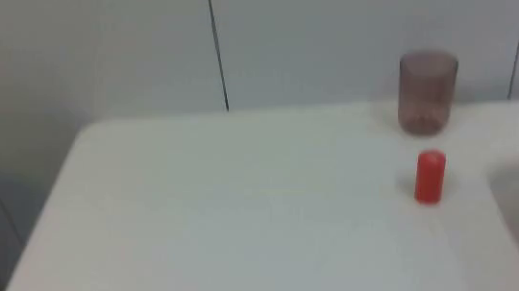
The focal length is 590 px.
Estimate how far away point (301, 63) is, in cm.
83.0
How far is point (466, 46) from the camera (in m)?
0.81
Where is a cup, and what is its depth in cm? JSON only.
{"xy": [428, 92], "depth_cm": 73.9}
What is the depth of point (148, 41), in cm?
80.3
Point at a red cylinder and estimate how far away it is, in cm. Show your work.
Location: (430, 177)
Opposite edges: (427, 204), (432, 149)
Apparent size = √((432 - 427)² + (204 - 149)²) = 55 px
True size ≈ 6.5 cm
Distance from the camera = focal length × true size / apparent size = 590 × 6.5 / 55 = 69.7 cm
